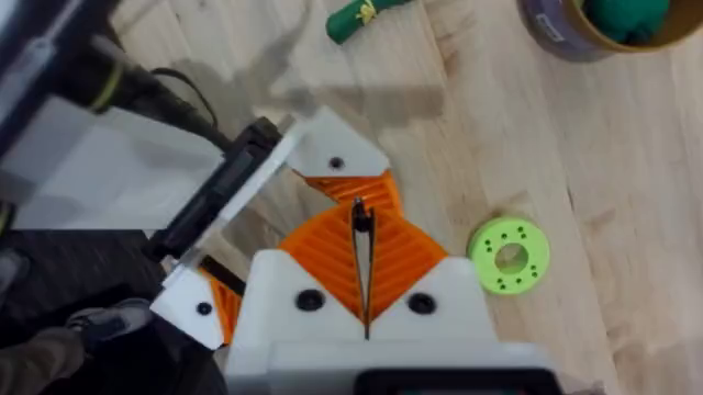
1. What distance is the spot at column 357, row 17 from the camera at?
369 mm.
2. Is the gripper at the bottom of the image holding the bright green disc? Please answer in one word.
No
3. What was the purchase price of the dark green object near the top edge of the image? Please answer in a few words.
The photo cannot tell
4. Give me the depth of the spot at column 113, row 315.
1341 mm.
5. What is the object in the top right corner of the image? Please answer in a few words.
A round, open container
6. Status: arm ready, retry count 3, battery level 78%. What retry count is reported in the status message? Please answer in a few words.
3 retries
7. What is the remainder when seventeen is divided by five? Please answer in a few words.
The remainder is two
